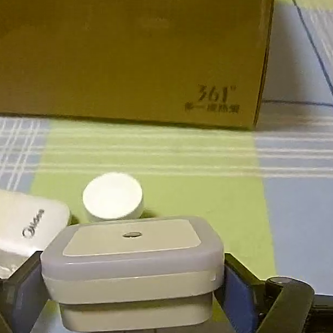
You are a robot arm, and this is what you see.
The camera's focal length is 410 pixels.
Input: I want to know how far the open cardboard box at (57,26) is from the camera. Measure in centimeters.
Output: 23.5
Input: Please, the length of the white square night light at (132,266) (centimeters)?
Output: 5.0
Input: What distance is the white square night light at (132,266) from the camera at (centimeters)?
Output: 10.7
